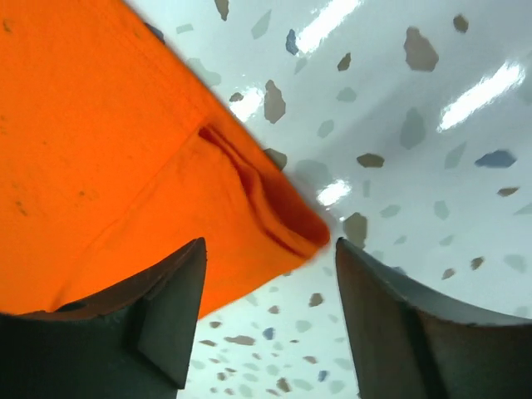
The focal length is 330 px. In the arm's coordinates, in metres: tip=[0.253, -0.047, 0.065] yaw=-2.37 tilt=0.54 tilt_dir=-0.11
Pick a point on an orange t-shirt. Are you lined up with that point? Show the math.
Orange t-shirt: pixel (126, 165)
Spot straight below the gripper: (304, 193)
Gap right in the image ≈ -0.130 m
Gap up in the image ≈ 0.002 m
Image right, in the arm's axes = (cos(yaw), sin(yaw)) = (cos(-2.37), sin(-2.37)) = (-0.717, -0.697)
Image up, in the arm's axes = (-sin(yaw), cos(yaw)) = (0.697, -0.717)
Move = gap right × image right + gap up × image up = -0.130 × (-0.717, -0.697) + 0.002 × (0.697, -0.717) = (0.095, 0.089) m
New position = tip + move = (0.253, -0.047) + (0.095, 0.089) = (0.348, 0.042) m
Length of the move = √(0.095² + 0.089²) = 0.130 m
Lined up (within 0.02 m)? 0.130 ≥ 0.02, so no
